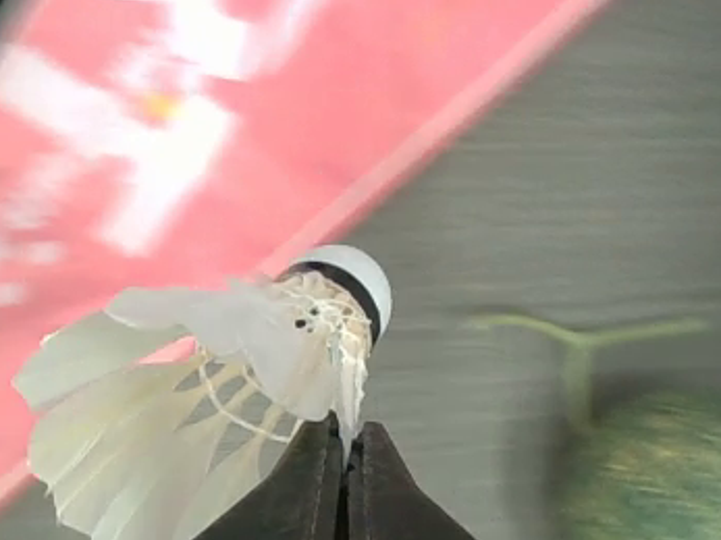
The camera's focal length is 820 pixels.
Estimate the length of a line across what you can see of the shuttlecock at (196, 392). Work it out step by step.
Actual size ≈ 8.6 cm
Edges: (47, 482), (385, 279)
Size in the image = √((385 − 47)² + (482 − 279)²) = 394 px
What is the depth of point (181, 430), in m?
0.162
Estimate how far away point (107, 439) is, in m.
0.163
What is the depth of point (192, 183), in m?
0.382
